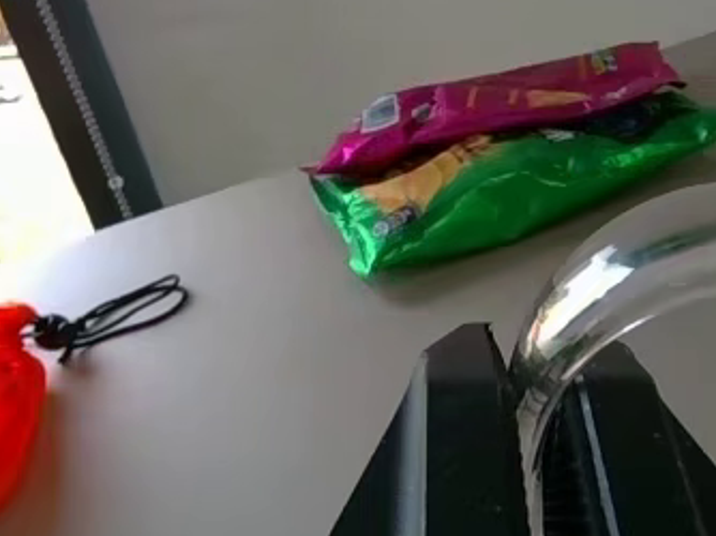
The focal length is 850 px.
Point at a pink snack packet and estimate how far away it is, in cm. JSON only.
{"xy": [408, 121], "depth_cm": 43.3}
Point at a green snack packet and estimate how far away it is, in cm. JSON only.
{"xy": [494, 189], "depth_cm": 37.3}
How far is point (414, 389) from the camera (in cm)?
7.7
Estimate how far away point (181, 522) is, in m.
0.260
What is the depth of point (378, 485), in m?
0.071
